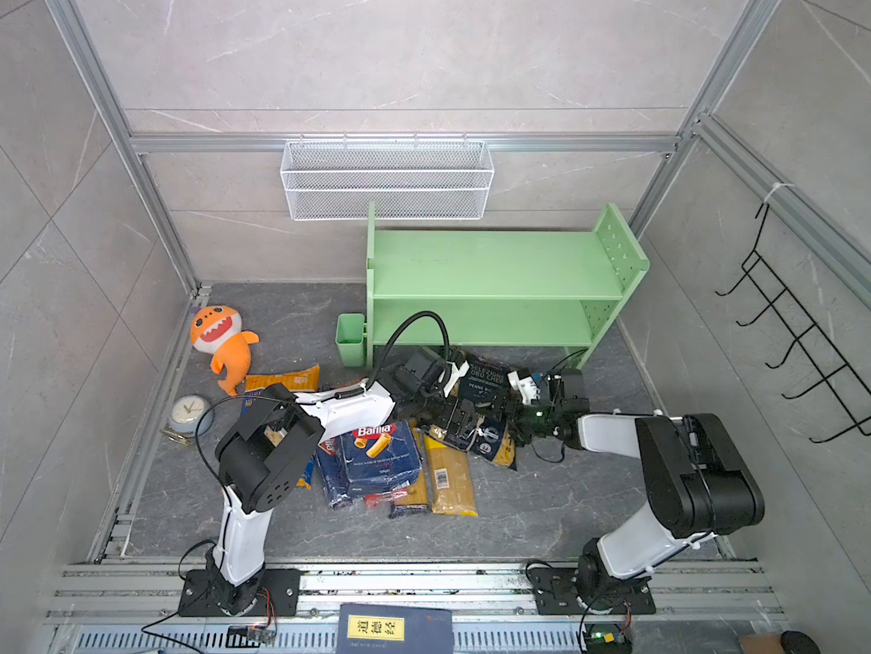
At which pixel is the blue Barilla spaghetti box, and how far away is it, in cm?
(337, 494), 82.6 cm
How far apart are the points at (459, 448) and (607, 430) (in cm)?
30.7
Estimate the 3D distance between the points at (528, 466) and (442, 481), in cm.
19.5
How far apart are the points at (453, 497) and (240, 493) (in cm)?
45.9
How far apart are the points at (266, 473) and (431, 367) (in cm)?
33.7
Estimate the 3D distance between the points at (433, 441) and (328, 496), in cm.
23.5
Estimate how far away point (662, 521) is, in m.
0.49
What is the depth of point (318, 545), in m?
0.80
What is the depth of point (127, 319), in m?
0.95
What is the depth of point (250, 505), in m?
0.50
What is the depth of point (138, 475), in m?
0.90
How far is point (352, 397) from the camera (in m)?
0.61
